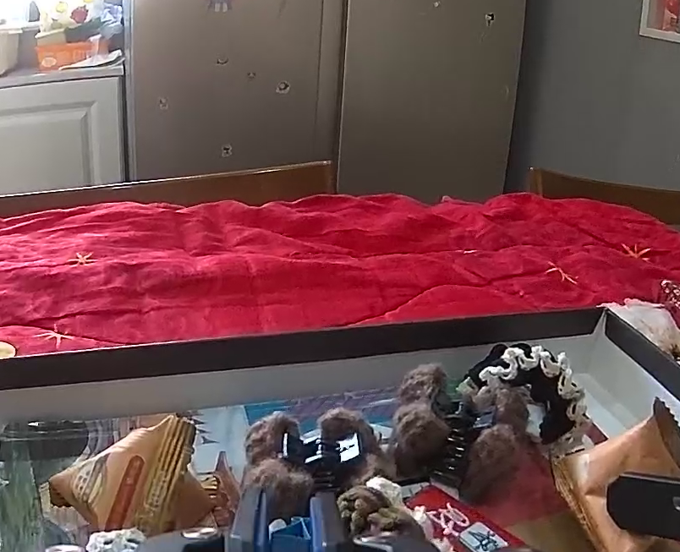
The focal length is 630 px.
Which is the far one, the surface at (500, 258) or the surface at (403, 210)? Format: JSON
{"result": "surface at (403, 210)"}
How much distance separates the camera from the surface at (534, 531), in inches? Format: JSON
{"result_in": 8.5}
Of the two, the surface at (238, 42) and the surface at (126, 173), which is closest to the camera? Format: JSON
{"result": "surface at (238, 42)"}
